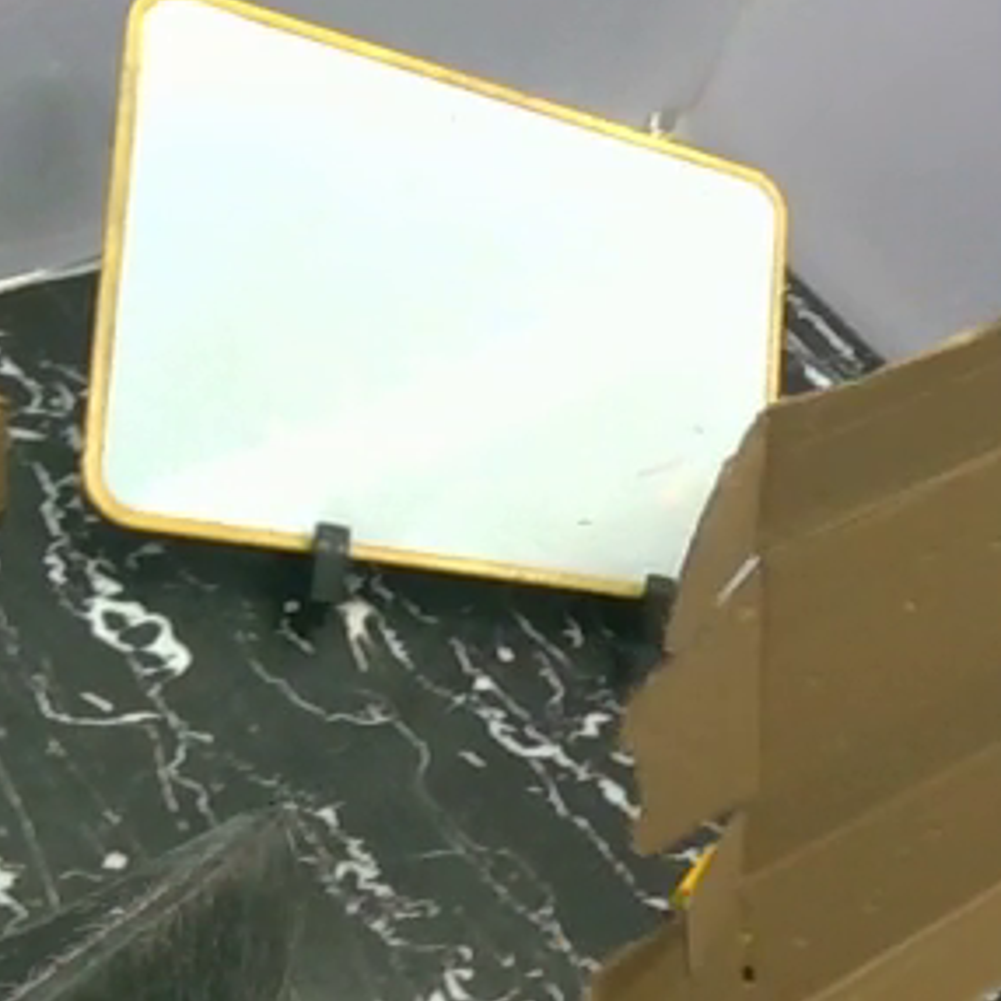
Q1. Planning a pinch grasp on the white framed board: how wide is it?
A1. About 0.212 m

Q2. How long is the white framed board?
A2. About 0.297 m

